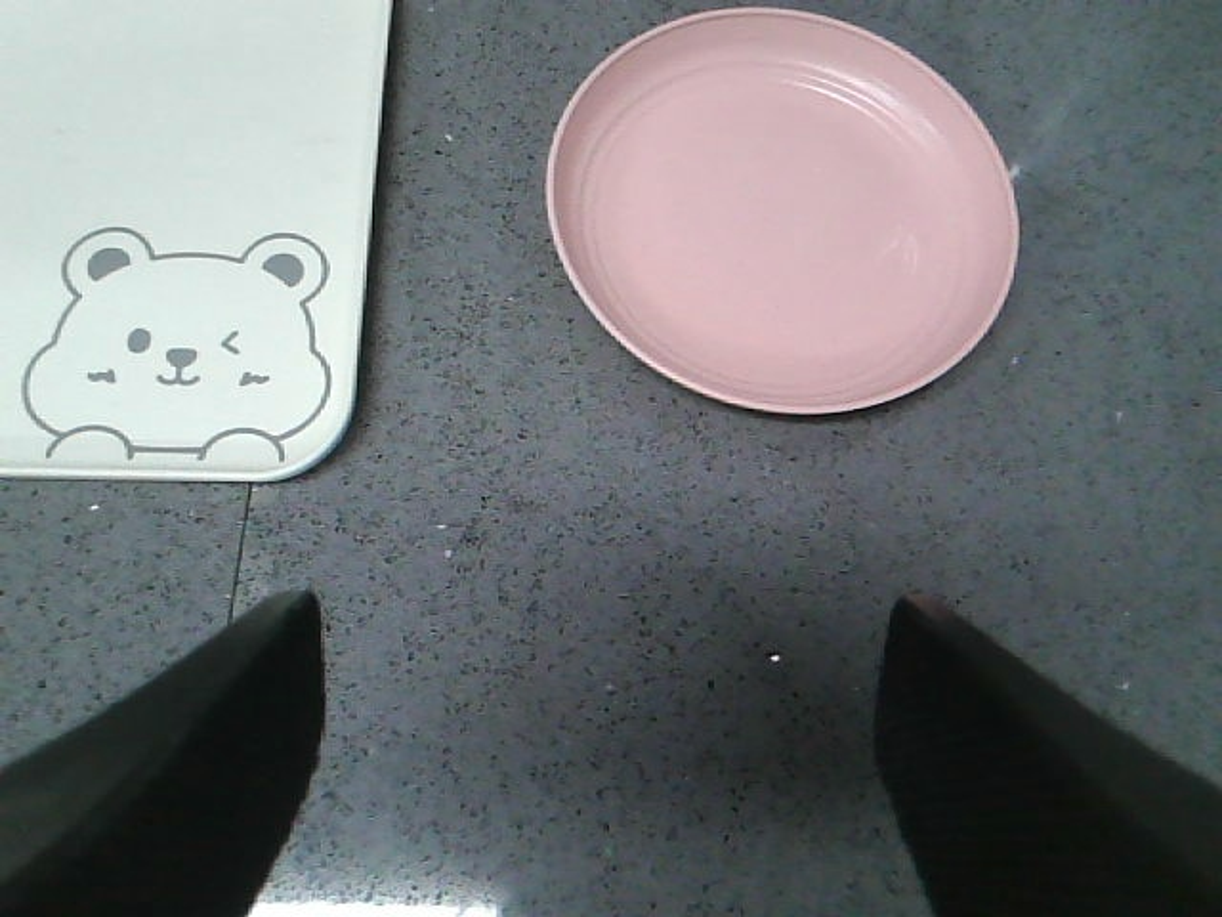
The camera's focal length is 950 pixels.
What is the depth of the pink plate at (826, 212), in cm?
40.2
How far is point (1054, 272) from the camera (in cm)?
42.9
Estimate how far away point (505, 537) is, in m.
0.368
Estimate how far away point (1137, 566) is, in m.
0.382
